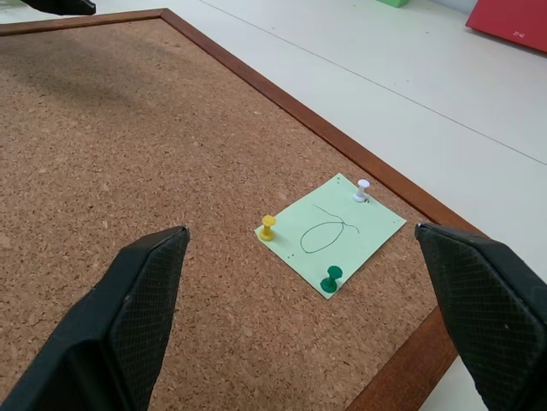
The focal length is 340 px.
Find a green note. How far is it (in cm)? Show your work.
Position in the image: (331, 234)
Endpoints: (298, 200), (364, 260)
Size in the image = √((364 − 298)² + (260 − 200)²) = 89 px
Physical size ≈ 4.9 cm
Depth = focal length × physical size ÷ size in the image = 340 × 4.9 ÷ 89 = 18.7 cm
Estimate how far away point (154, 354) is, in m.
0.074
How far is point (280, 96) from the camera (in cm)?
26.5
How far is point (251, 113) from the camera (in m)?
0.245
